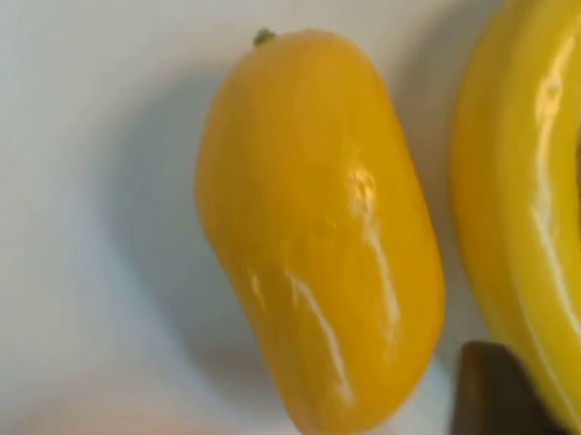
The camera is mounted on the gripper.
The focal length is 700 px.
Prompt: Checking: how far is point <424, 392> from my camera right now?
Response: 25 centimeters from the camera.

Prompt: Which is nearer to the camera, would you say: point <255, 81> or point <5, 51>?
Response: Point <255, 81> is closer to the camera.

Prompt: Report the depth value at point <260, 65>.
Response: Close to 20 centimeters.

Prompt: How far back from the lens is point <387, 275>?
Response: I'd say 19 centimeters.

